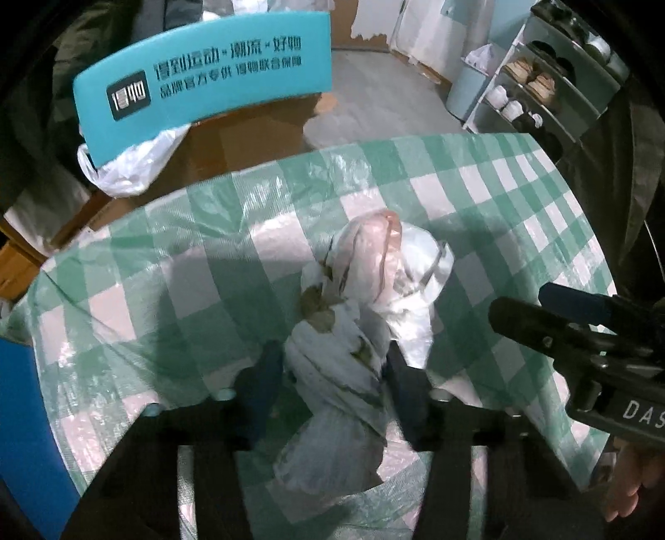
Query: What's the depth to point column 176, row 262?
1) 206 mm
2) 125 mm
Result: 2)
Query: Which sits further from the lens, point column 168, row 259 or point column 373, row 145?
1) point column 373, row 145
2) point column 168, row 259
Result: 1)
Query: between point column 237, row 133 and point column 374, row 496 which is further from camera
1) point column 374, row 496
2) point column 237, row 133
Result: 2)
Query: How far is point column 295, row 285 from me, looking through this camera?
1) 141 mm
2) 211 mm
Result: 1)
Query: How far off is point column 161, row 341 from whoever took this picture?
1) 398 mm
2) 745 mm
3) 114 mm
4) 213 mm
Result: 3)
Query: Next, the distance between point column 161, row 341 and point column 176, row 262.
1) 72 mm
2) 45 mm
Result: 2)
